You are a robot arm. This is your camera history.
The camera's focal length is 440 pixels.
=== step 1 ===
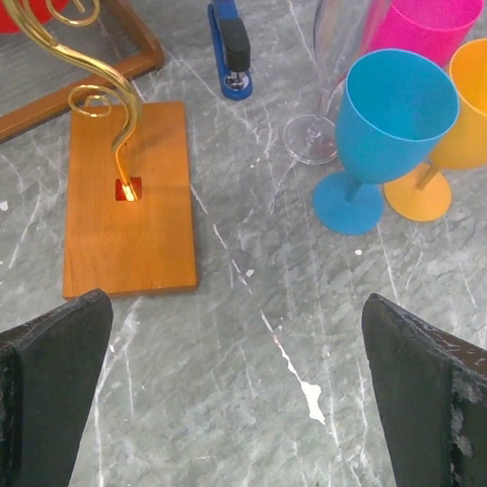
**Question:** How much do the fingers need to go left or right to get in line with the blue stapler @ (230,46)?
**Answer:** left: 2.1 cm

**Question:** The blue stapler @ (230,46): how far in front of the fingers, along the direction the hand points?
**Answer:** 37.2 cm

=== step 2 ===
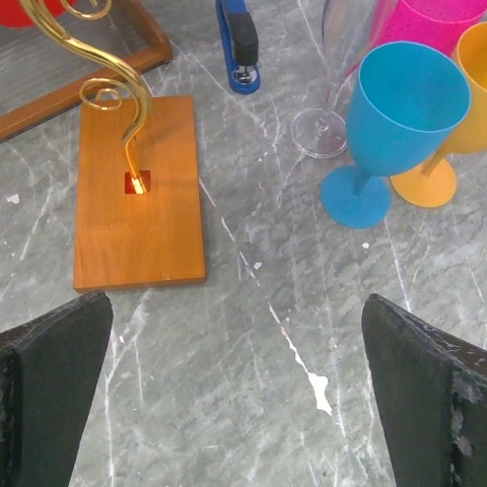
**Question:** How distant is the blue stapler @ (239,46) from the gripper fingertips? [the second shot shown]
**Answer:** 38.5 cm

